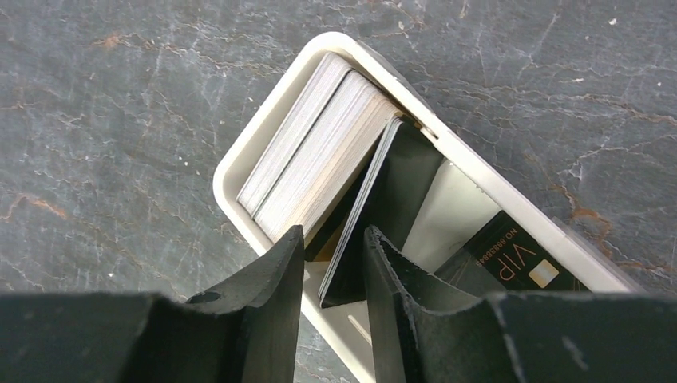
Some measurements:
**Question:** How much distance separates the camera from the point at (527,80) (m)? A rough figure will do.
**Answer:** 0.17

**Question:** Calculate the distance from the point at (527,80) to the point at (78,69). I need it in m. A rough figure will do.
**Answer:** 0.36

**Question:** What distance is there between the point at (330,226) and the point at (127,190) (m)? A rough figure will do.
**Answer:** 0.22

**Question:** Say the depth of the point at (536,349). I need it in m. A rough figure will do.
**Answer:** 0.03

